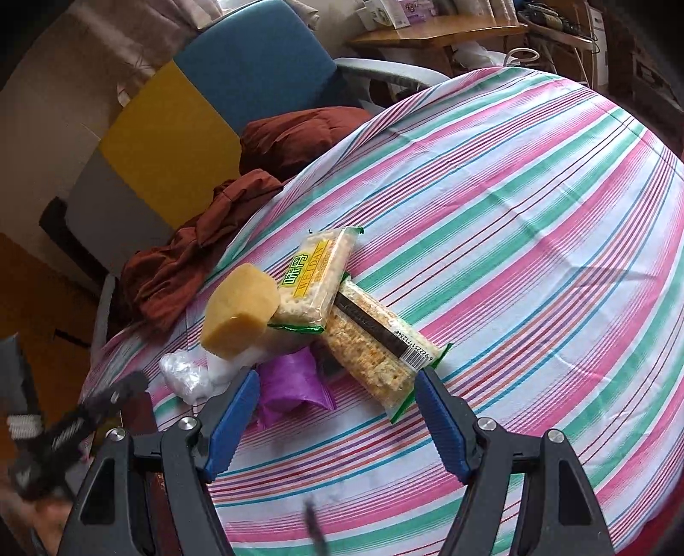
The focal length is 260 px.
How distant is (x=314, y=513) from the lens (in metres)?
0.15

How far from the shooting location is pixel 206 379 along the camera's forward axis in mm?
223

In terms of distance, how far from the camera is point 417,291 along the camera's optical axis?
0.19m

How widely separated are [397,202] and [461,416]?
206 millimetres

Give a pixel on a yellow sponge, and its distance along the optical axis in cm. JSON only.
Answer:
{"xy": [239, 312], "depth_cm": 15.9}

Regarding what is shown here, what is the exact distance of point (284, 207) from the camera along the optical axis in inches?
11.80

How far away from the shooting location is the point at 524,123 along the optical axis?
0.656ft

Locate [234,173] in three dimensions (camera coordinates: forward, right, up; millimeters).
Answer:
(718, -322, 395)

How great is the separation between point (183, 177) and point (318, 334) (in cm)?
78.8

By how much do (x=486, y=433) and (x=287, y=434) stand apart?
0.16 meters

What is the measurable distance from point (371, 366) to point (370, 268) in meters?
0.09

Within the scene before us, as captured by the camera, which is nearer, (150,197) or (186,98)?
(186,98)

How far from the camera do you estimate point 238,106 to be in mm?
579

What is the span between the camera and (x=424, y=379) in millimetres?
103

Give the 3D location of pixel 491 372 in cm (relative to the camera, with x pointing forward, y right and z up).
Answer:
(14.4, 10.1, -4.8)

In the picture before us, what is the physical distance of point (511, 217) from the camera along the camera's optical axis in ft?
0.58

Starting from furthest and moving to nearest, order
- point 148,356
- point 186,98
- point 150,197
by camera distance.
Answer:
point 150,197, point 186,98, point 148,356

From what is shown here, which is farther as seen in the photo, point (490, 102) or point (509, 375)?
point (490, 102)

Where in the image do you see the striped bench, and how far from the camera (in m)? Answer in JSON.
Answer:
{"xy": [534, 222], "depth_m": 0.164}
